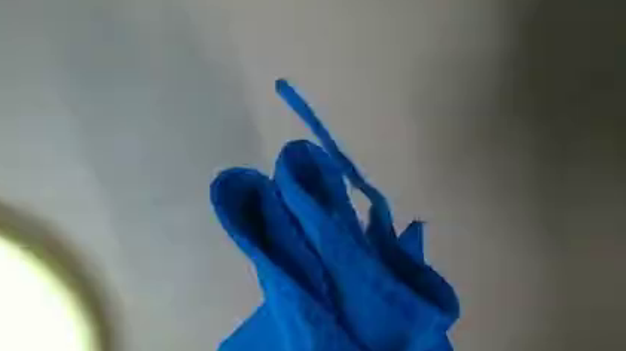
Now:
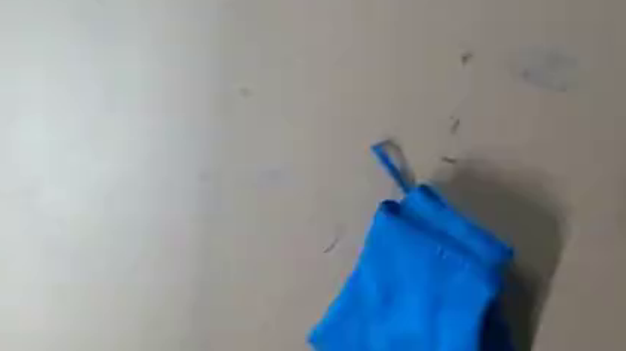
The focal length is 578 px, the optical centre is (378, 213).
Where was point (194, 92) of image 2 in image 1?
[499, 12]
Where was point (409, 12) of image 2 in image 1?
out of view
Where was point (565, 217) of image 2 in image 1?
out of view
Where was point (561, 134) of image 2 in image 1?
out of view
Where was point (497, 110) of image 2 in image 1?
out of view
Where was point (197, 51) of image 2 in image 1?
out of view
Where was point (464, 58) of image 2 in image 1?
out of view
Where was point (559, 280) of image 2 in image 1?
out of view
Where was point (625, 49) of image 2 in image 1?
out of view
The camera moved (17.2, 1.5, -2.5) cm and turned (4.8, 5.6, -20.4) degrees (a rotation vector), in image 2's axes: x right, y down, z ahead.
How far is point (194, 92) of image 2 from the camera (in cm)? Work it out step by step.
Match in image 1: (499, 12)
Lens distortion: small
With the camera's turn undone = (499, 12) rotated by (-4.8, -5.6, 20.4) degrees = (491, 110)
Parallax in x = 491 − 194 = 297 px
Pixels from centre = 491 − 378 = 113 px
Depth = (focal length × move right − pixels from centre × move ahead) / parallax = (578 × 17.2 − 113 × (-2.5)) / 297 = (9941.6 − (-282.5)) / 297 = 10224.1 / 297 = 34.4 cm
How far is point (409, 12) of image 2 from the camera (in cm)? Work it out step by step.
Match in image 1: out of view, so can't triangulate
Depth ≈ 31.8 cm
